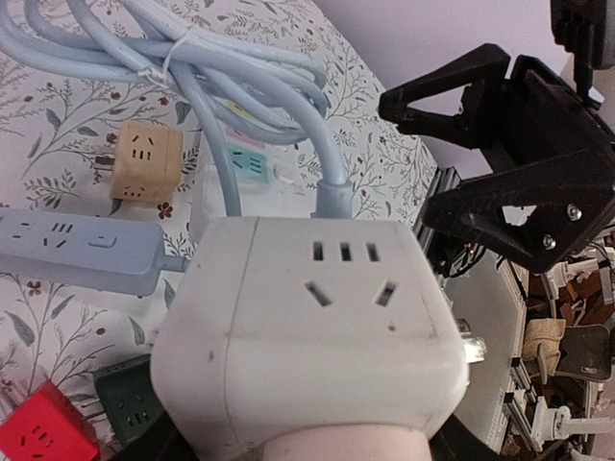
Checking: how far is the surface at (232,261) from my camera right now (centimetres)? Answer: approximately 7.1 centimetres
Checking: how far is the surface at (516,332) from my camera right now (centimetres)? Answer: approximately 78.2 centimetres
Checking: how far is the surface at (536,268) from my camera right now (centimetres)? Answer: approximately 12.9 centimetres
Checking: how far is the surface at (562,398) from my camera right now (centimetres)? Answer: approximately 217.6 centimetres
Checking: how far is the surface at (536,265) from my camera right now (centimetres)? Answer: approximately 12.8 centimetres
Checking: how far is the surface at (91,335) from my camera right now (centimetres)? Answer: approximately 22.5 centimetres
